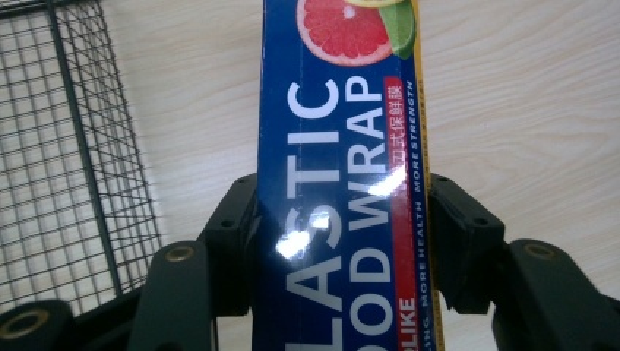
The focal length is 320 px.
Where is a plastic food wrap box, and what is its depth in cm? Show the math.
Position in the image: (344, 182)
Opposite edges: (258, 175), (427, 175)
Apparent size = 427 - 258 = 169 px
Actual size ≈ 4.6 cm
Depth = focal length · actual size / apparent size = 320 · 4.6 / 169 = 8.7 cm
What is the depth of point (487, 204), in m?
0.257
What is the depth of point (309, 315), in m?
0.078
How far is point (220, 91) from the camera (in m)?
0.250
